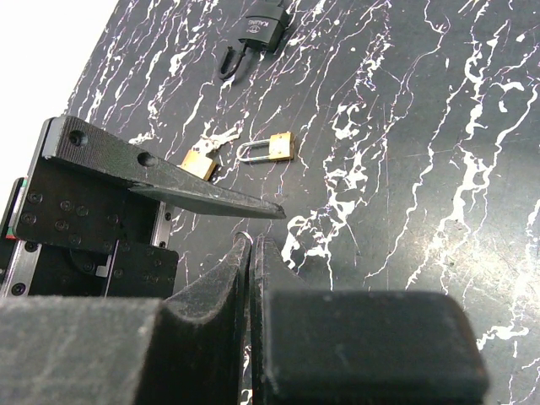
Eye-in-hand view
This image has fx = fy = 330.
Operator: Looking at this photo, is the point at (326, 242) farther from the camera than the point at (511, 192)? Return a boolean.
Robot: true
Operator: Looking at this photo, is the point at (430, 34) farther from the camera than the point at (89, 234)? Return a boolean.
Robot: true
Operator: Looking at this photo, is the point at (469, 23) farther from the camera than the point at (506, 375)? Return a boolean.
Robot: true
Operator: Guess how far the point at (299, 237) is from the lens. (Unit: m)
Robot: Maybe 0.345 m.
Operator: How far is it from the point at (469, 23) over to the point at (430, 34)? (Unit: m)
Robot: It's about 0.034 m.
